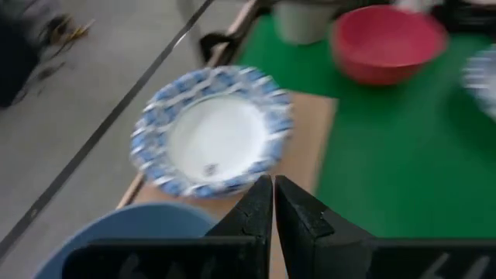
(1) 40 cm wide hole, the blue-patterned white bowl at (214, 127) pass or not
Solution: Yes
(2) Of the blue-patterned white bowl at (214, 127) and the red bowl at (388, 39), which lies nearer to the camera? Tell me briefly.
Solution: Should be the blue-patterned white bowl.
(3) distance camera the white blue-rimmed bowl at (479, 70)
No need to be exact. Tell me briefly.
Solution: Around 37 cm.
